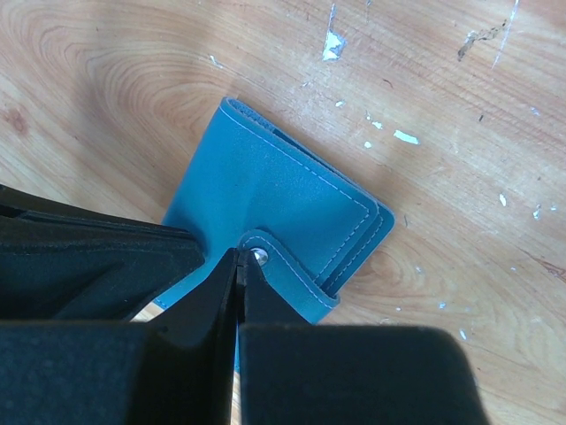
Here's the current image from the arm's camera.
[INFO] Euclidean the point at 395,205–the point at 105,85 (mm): 139
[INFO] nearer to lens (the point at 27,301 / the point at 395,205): point at 27,301
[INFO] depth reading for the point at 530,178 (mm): 129
